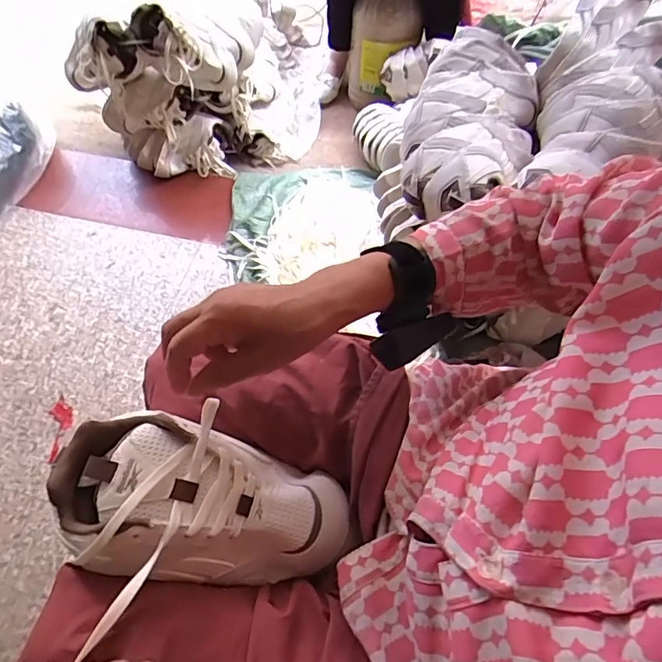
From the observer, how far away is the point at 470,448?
13.36 inches

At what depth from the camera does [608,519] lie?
0.760 ft

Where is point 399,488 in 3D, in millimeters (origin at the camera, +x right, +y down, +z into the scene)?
(52, 121, 360)

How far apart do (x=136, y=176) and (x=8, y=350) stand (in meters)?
0.540

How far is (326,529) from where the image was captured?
0.387 metres

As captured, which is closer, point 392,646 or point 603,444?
point 603,444

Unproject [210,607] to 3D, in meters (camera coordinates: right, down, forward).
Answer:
(-0.092, 0.211, 0.356)

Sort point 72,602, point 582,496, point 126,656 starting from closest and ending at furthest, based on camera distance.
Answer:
point 582,496 < point 126,656 < point 72,602

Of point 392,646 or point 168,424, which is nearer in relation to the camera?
point 392,646

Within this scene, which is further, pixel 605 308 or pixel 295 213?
pixel 295 213

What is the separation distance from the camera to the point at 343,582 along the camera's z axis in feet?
1.113

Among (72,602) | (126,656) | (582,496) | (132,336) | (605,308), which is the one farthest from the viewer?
(132,336)

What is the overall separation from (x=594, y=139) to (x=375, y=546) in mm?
648

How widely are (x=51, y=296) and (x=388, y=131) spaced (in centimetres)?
89.5

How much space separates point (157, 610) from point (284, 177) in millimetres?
1078

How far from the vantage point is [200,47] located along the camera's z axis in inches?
39.28

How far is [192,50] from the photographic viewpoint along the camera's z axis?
1.001m

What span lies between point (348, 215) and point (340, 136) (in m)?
0.439

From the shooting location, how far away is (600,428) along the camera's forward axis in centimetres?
26.0

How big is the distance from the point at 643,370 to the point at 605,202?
13.5cm

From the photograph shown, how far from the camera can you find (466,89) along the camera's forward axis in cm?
75.6

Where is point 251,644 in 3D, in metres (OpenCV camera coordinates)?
(-0.056, 0.223, 0.333)

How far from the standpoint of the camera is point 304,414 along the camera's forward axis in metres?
0.421
